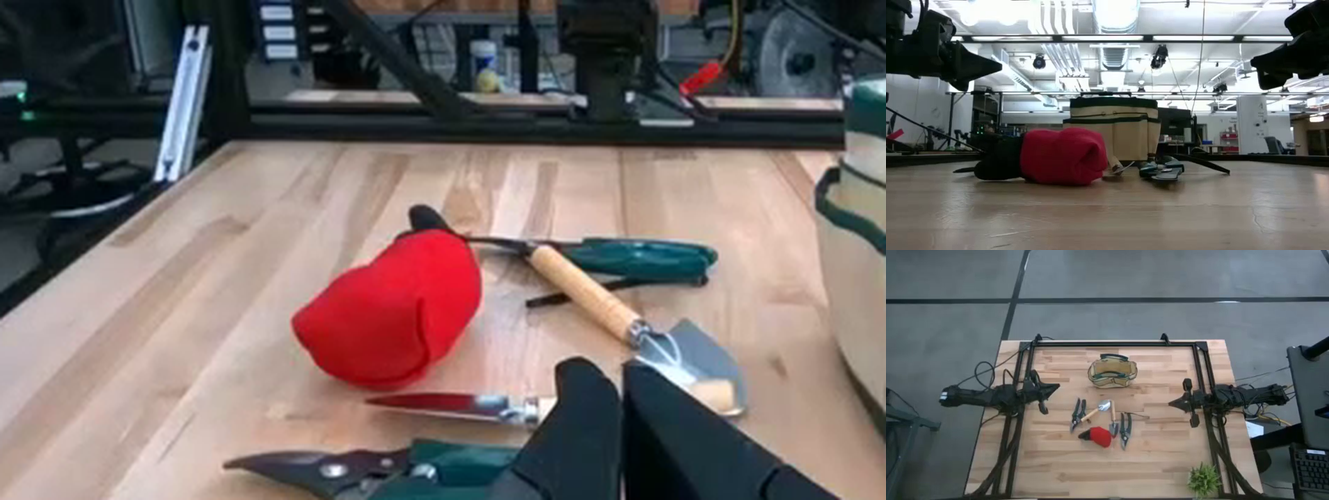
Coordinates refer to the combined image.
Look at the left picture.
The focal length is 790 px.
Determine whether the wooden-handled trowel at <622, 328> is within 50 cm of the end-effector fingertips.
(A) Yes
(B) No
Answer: A
